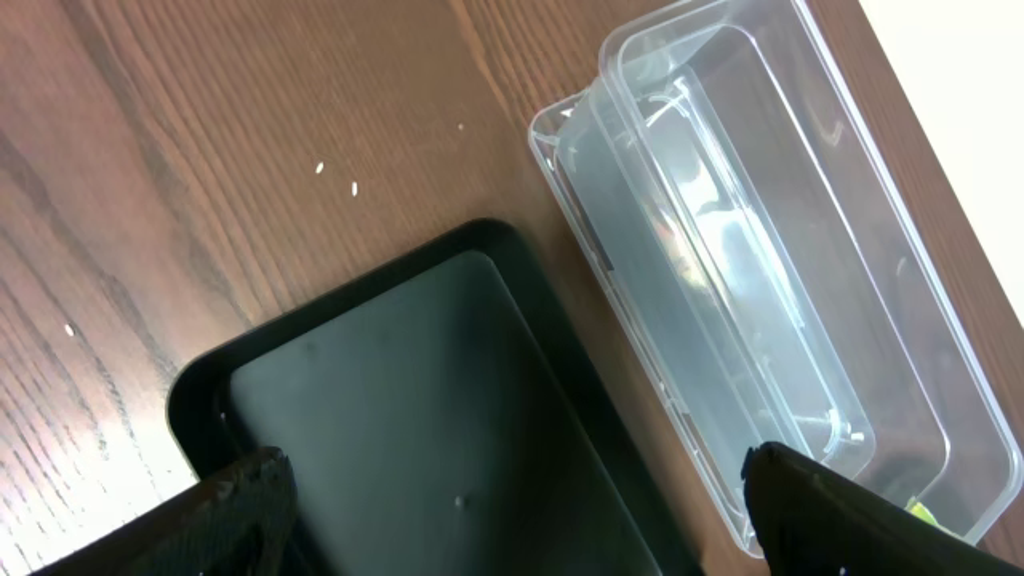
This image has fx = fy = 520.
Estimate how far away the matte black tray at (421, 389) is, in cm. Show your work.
Physical size ≈ 18.9 cm
Edges: (290, 548), (600, 385)
Size in pixels = √((600 − 290)² + (548 − 385)²) = 350 px
Depth = focal length × physical size / size in pixels = 520 × 18.9 / 350 = 28.1 cm
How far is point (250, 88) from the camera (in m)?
0.286
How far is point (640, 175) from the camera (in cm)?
25.2
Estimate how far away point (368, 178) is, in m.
0.300
